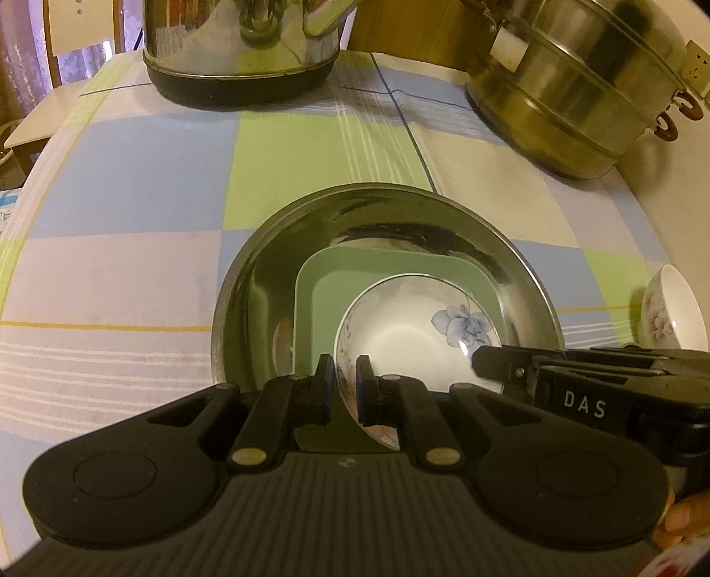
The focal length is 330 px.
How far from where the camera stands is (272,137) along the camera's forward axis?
0.266 meters

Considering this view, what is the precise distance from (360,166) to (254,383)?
19.9 cm

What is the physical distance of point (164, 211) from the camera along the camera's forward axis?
0.678 feet

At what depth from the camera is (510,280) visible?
0.688 feet

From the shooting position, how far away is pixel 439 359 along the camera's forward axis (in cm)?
18.4

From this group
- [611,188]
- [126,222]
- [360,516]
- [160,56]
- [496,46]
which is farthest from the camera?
[611,188]

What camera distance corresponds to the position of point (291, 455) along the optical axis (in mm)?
60

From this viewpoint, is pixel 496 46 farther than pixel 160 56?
Yes

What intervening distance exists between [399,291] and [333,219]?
0.060 m

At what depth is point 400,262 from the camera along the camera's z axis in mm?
216

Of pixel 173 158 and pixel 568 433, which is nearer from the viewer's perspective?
pixel 568 433

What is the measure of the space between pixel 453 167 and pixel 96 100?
404mm

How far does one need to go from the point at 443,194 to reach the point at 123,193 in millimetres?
264

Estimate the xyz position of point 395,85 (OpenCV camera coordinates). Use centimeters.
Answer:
(6.2, -24.7, 36.2)

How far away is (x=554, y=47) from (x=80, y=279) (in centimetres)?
45.6

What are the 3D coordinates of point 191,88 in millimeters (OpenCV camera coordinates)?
(-146, -181, 248)

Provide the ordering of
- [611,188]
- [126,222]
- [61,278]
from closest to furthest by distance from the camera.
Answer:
1. [61,278]
2. [126,222]
3. [611,188]

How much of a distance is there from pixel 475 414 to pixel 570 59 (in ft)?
1.149

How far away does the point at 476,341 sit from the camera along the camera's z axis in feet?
0.623

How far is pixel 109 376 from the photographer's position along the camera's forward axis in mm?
147

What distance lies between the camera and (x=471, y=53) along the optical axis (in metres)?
0.414

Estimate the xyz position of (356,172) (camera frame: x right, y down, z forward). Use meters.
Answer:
(0.009, -0.091, 0.265)

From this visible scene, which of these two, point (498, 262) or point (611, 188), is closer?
point (498, 262)
